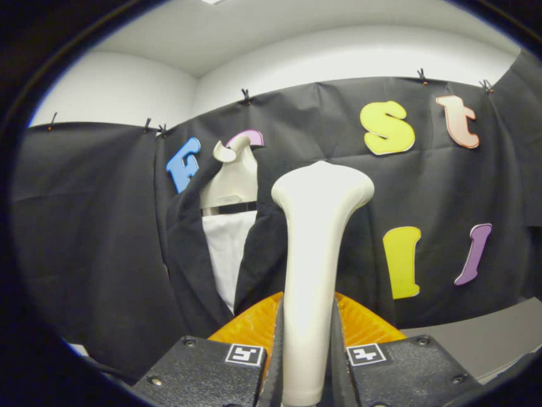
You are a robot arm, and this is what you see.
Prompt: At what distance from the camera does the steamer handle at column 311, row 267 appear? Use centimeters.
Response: 11.7 cm or so.

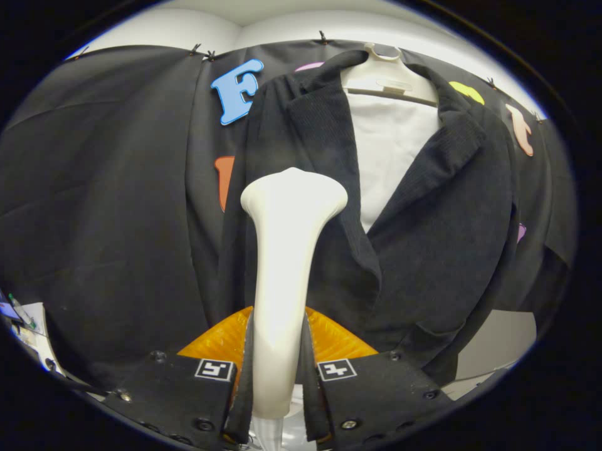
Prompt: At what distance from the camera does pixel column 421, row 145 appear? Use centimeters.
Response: 17.4 cm or so.

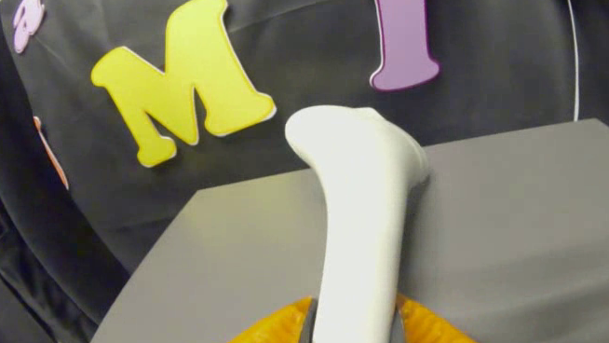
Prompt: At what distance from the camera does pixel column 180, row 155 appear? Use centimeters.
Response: 61.3 cm or so.

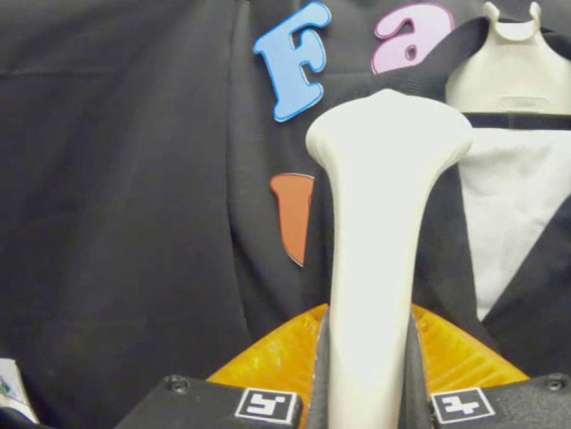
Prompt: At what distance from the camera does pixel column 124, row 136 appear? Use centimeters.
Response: 66.4 cm or so.

